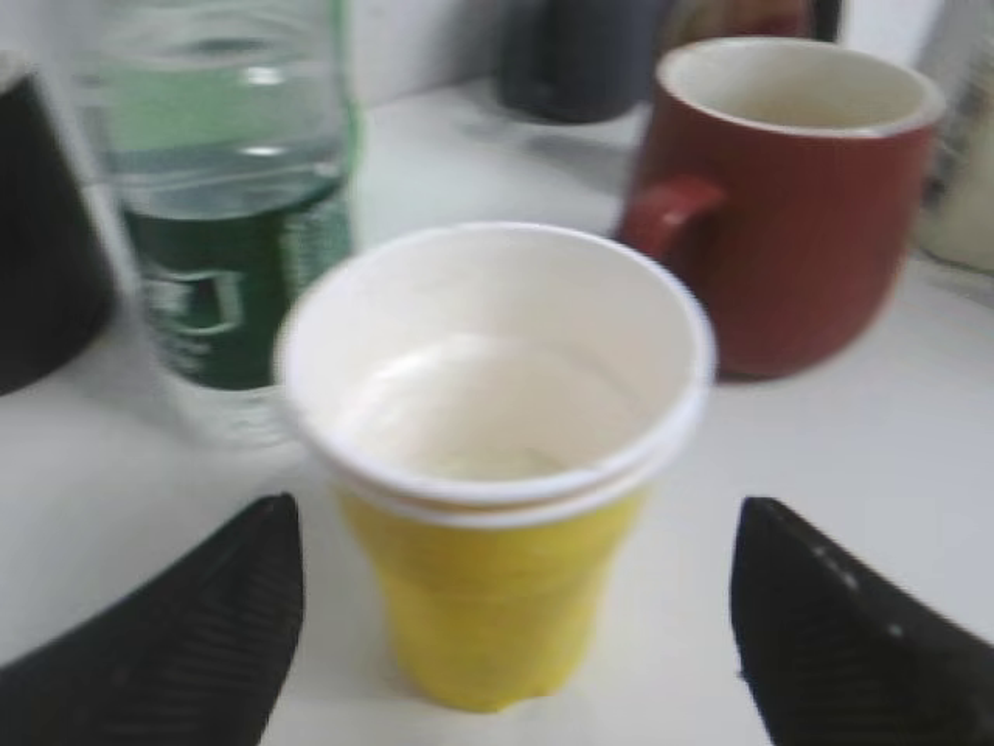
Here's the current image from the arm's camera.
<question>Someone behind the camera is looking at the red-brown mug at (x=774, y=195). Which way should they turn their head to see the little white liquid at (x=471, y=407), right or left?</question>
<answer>left</answer>
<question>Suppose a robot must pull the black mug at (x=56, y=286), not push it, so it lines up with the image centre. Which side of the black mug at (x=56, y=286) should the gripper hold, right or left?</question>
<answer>right</answer>
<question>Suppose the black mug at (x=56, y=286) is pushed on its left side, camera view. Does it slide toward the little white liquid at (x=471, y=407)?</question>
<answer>yes</answer>
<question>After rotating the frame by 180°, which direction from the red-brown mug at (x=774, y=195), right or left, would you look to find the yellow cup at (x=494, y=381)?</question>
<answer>right</answer>
